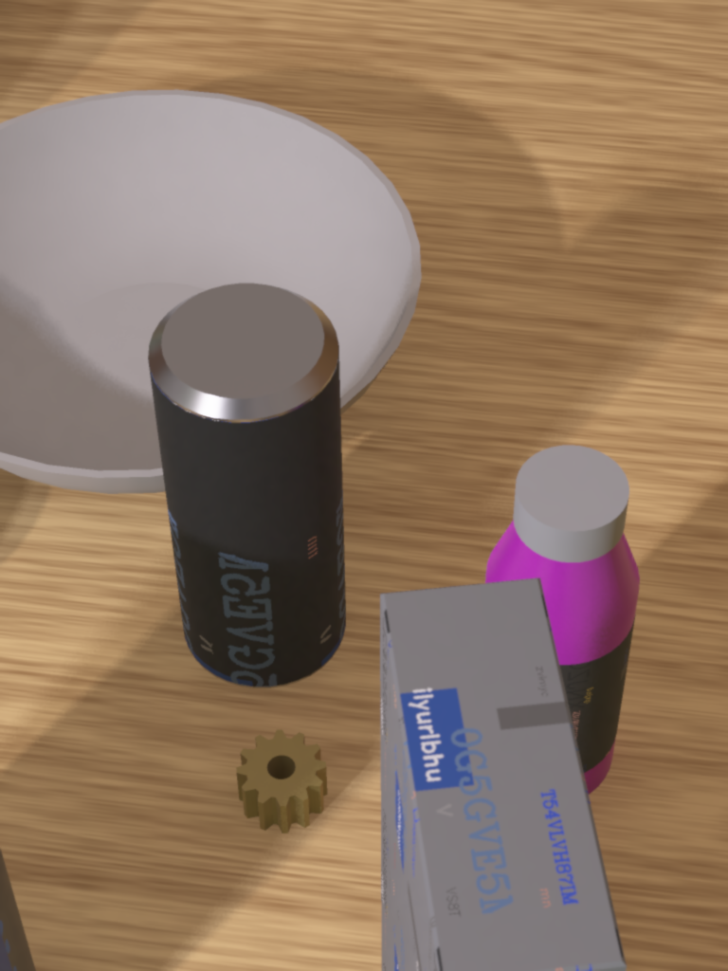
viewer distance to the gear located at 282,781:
23 inches
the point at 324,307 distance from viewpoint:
29 inches
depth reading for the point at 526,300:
29 inches
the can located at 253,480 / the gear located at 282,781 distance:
4 inches
